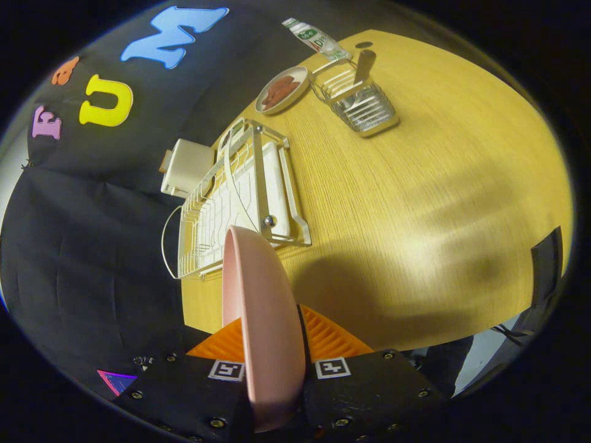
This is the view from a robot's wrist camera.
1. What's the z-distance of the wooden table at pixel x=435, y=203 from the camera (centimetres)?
17.1 cm.
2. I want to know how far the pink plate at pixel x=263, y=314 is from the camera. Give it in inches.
2.9 in.
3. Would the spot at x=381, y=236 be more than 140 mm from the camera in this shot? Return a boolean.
True
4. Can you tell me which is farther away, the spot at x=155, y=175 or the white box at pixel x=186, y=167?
The spot at x=155, y=175.
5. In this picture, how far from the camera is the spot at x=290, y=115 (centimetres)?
39.1 cm.
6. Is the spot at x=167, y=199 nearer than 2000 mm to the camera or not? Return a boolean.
True
